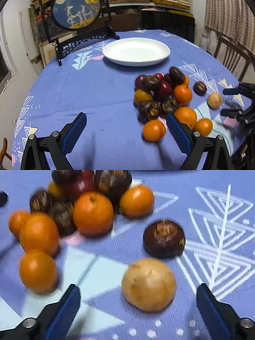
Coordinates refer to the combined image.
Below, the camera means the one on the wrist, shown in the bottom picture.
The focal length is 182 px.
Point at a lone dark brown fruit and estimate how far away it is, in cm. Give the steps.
Pixel: (164, 239)
Edge pixels: (142, 239), (185, 239)
Span in pixels = 185 - 142 = 43 px
True span: about 4.0 cm
Distance = focal length * true span / span in pixels = 182 * 4.0 / 43 = 16.9 cm
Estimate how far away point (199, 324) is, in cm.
12.6
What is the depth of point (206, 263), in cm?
16.5
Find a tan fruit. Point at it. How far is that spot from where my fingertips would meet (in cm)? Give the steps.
Where the fingertips would meet: at (140, 288), depth: about 12.9 cm
Tan fruit: at (149, 284), depth: about 12.3 cm
Forward = object depth - fingertip depth = 12.3 - 12.9 = -0.6 cm
Right of the fingertips: about 0.6 cm
Down from the fingertips: about -0.4 cm
Straight-line distance = sqrt(forward^2 + right^2 + down^2) = sqrt((-0.6)^2 + 0.6^2 + (-0.4)^2) = 0.9 cm
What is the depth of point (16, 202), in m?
0.26
